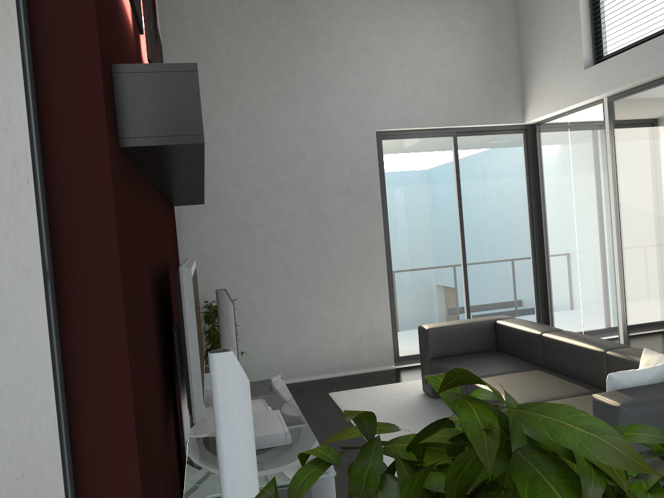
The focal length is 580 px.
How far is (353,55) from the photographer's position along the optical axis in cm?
638

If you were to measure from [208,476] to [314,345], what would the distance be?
345cm

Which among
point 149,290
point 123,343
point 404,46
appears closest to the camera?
point 123,343

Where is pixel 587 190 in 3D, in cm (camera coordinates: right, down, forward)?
(271, -61, 608)

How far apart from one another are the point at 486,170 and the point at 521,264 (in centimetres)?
122

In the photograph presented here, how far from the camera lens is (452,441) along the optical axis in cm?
37

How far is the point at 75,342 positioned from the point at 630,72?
5142mm

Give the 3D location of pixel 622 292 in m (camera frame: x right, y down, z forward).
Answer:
(2.87, 0.43, 5.68)

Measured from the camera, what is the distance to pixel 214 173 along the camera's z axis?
607cm

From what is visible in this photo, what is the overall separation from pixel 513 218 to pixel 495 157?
0.77 meters

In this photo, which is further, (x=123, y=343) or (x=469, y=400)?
(x=123, y=343)

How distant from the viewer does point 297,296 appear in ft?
20.6

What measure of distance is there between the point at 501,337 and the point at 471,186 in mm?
2241

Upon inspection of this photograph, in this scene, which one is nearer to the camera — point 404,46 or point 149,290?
point 149,290

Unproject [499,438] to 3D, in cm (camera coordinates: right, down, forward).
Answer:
(10, 11, 34)

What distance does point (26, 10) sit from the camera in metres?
1.78

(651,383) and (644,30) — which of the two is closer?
(651,383)

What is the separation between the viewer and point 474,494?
1.25ft

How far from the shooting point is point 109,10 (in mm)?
2182

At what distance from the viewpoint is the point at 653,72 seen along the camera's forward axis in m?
4.87

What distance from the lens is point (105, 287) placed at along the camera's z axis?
1845mm

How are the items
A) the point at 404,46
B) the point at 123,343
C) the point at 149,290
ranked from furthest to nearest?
the point at 404,46
the point at 149,290
the point at 123,343

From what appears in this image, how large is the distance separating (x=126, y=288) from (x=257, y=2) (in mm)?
5033
